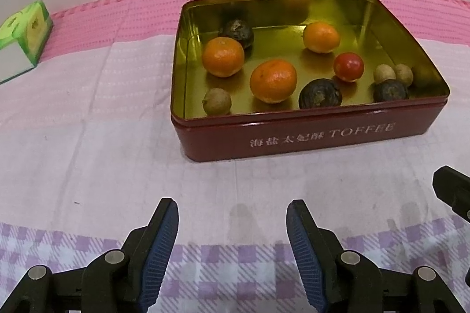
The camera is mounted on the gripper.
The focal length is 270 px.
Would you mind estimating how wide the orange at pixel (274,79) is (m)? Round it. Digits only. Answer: 0.04
